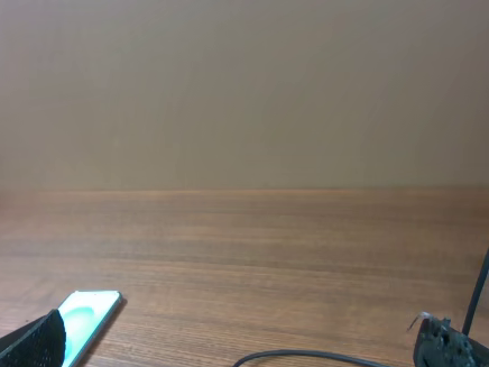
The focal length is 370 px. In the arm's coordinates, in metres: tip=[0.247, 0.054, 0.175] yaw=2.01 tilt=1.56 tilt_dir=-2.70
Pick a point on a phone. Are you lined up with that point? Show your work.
Phone: pixel (85, 309)
Where the gripper would land if it went straight down: below the picture
Error right in the picture: about -0.197 m
Error up in the picture: about 0.235 m
Picture right, in the arm's axes = (cos(yaw), sin(yaw)) = (cos(2.01), sin(2.01)) = (-0.425, 0.905)
Picture up, in the arm's axes = (-sin(yaw), cos(yaw)) = (-0.905, -0.425)
Move = error right * picture right + error up * picture up = -0.197 * (-0.425, 0.905) + 0.235 * (-0.905, -0.425) = (-0.129, -0.278) m
New position = tip + move = (0.247, 0.054) + (-0.129, -0.278) = (0.118, -0.224) m
Length of the move = sqrt((-0.129)^2 + (-0.278)^2) = 0.306 m
Lined up (within 0.02 m)? 0.306 >= 0.02, so no
